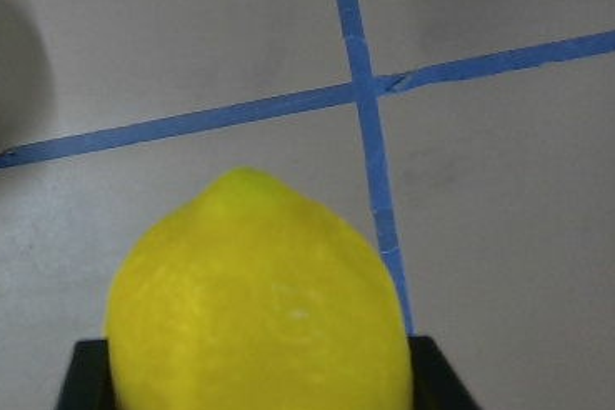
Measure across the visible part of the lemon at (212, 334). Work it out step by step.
Real span ~ 5.5 cm
Edges: (107, 334), (404, 334)
Span in the image = 404 - 107 = 297 px
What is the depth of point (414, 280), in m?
0.39
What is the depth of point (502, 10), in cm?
36.0
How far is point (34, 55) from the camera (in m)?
0.37
